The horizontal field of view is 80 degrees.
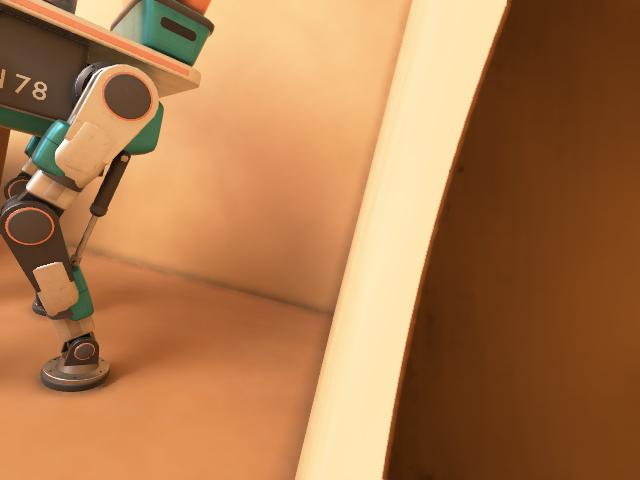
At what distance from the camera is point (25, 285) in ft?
3.230

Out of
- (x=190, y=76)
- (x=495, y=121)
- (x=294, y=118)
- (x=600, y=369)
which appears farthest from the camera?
(x=294, y=118)

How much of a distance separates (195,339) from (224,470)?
0.439 metres

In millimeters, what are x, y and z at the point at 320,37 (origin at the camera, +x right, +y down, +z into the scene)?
(2, -733, 1373)

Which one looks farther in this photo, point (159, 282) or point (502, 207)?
point (159, 282)

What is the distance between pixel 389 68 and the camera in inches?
53.38

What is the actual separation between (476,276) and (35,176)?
56.8 cm

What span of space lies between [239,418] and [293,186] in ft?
3.029

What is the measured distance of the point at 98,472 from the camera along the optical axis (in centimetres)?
45.3

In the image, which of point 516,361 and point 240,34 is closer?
point 516,361

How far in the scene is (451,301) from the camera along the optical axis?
11.23 inches

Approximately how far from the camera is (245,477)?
502mm

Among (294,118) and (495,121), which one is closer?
(495,121)

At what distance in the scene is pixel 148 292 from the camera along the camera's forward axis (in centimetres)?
117.0

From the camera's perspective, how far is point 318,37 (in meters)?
1.374

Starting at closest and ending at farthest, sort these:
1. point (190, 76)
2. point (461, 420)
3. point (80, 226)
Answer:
point (461, 420) → point (190, 76) → point (80, 226)

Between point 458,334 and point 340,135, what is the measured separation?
1216mm

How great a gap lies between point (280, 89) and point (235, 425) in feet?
3.804

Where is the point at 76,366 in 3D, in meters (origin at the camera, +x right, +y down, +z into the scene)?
(-0.388, 0.202, 0.605)

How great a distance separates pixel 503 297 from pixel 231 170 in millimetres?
1335

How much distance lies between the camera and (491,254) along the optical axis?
22.9 cm

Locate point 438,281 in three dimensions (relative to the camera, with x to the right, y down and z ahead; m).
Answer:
(0.105, 0.037, 0.338)

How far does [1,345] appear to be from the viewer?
676 millimetres
